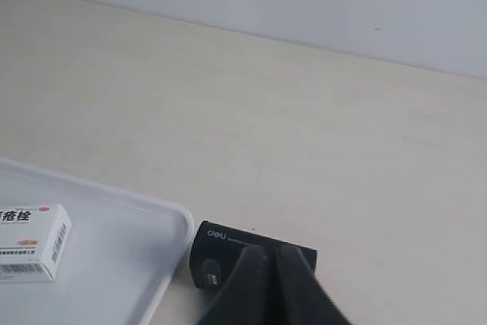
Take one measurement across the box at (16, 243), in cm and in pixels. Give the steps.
Physical size ≈ 6.4 cm
Edges: (16, 206), (17, 281)
Apparent size = √((17 − 16)² + (281 − 206)²) = 75 px
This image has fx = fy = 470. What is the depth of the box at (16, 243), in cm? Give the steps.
Distance from the camera = focal length × physical size / apparent size = 470 × 6.4 / 75 = 40.1 cm
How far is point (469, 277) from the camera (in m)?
0.406
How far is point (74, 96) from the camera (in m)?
0.580
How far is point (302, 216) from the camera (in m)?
0.452
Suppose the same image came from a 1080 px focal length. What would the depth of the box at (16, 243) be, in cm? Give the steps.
Distance from the camera = focal length × physical size / apparent size = 1080 × 6.4 / 75 = 92.2 cm
